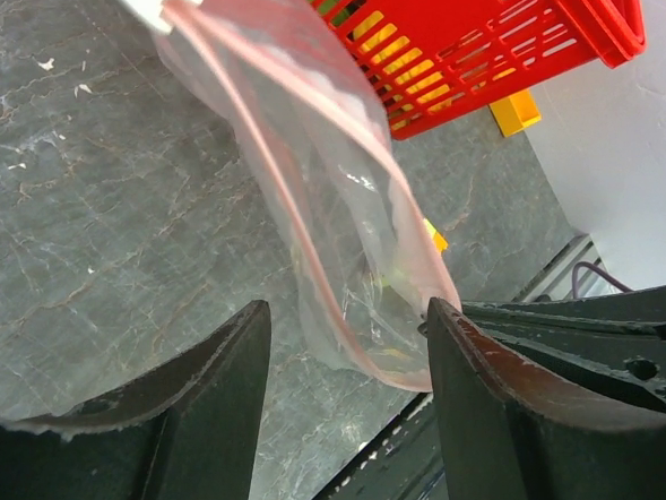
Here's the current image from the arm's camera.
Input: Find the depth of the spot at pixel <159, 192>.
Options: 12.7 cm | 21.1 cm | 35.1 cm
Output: 35.1 cm
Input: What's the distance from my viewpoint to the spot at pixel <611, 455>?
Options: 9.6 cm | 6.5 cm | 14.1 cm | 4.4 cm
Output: 4.4 cm
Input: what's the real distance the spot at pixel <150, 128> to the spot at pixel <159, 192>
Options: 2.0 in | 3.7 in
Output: 2.0 in
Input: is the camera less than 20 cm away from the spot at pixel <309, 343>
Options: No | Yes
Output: No
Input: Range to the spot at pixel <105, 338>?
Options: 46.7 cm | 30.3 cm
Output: 30.3 cm
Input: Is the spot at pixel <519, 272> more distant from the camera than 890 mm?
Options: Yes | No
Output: No
